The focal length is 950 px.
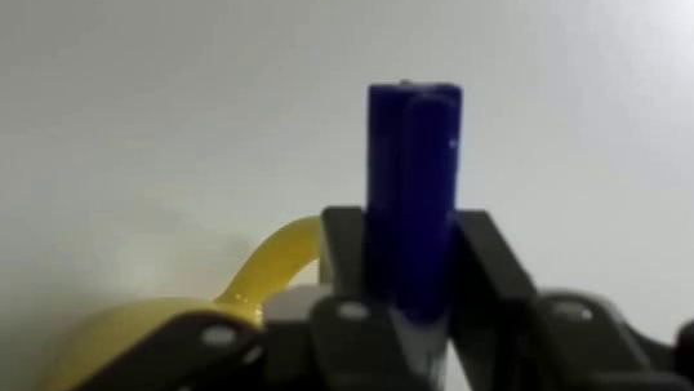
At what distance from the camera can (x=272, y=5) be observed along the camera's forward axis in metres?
0.30

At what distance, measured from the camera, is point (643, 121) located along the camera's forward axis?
403 millimetres

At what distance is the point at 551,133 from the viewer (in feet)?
1.23

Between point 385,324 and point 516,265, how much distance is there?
0.03 meters

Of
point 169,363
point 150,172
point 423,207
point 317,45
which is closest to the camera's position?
point 169,363

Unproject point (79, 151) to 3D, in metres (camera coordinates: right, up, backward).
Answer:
(-0.079, 0.013, -0.272)

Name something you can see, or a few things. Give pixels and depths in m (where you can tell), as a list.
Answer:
- mug (115, 340)
- marker (413, 173): 0.150 m

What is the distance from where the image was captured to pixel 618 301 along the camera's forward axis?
16.03 inches

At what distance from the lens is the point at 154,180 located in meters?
0.29

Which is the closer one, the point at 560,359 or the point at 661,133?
the point at 560,359

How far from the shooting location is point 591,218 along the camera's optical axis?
393 mm

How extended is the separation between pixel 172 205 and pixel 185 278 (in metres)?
0.02

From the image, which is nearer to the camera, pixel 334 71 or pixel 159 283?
pixel 159 283

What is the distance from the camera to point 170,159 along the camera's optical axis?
0.29 metres

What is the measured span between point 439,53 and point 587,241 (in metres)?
0.11

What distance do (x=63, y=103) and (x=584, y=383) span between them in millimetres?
196

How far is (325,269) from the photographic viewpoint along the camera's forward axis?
0.502 feet

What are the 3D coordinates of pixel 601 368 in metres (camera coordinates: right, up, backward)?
(0.030, -0.020, -0.117)
